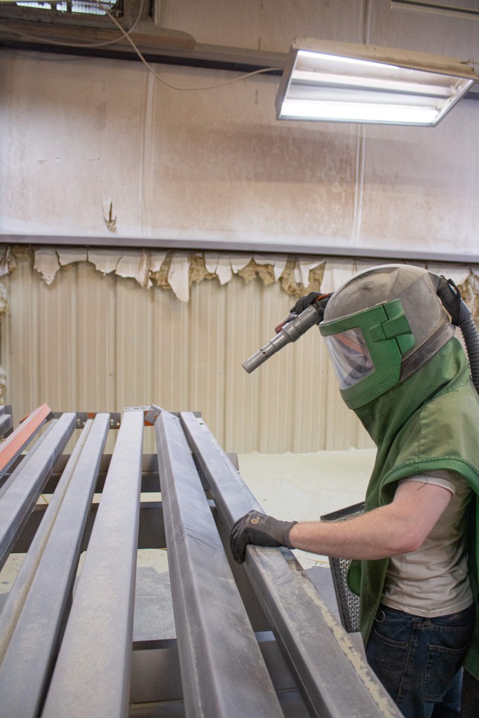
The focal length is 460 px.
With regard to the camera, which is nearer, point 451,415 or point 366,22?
point 451,415

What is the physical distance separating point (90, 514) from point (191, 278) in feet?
8.02

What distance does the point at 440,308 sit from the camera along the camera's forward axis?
1.01m

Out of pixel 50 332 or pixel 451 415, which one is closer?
pixel 451 415

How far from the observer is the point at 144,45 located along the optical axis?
11.3ft

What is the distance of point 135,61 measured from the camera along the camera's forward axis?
3.59 m

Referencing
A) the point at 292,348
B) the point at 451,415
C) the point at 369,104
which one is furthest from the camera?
the point at 292,348

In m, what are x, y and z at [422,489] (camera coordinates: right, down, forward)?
(0.34, 0.24, 0.85)

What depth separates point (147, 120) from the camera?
3.62 metres

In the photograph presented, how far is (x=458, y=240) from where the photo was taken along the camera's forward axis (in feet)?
13.6

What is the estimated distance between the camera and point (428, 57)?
112 inches

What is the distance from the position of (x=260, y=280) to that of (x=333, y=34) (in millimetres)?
2050

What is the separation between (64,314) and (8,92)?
170 centimetres

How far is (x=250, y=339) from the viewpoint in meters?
3.82

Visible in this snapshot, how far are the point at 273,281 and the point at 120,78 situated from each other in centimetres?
196

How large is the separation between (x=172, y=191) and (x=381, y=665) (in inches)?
136

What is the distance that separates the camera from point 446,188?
13.5 feet

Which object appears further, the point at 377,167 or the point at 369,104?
the point at 377,167

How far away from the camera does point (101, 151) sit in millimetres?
3604

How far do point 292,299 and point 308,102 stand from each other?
144 centimetres

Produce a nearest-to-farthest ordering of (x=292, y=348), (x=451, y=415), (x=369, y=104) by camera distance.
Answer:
(x=451, y=415) → (x=369, y=104) → (x=292, y=348)

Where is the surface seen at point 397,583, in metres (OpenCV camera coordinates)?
(0.35, 0.50, 1.04)

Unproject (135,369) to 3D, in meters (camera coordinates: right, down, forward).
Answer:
(-0.83, 0.08, 3.71)
